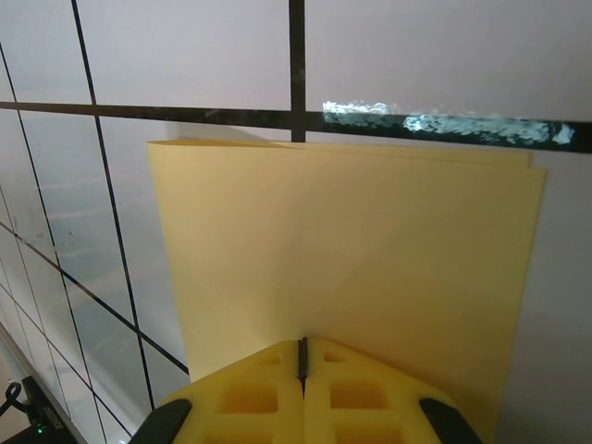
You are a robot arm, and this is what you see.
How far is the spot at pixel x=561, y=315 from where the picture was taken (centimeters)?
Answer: 5.4cm.
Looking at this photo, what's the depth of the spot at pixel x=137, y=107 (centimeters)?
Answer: 11.7cm.
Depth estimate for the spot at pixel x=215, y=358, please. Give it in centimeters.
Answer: 12.6cm.
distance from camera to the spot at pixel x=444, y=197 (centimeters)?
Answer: 6.1cm.
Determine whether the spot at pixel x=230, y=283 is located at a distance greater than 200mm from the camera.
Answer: Nope.
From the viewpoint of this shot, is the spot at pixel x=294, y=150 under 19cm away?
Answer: Yep.
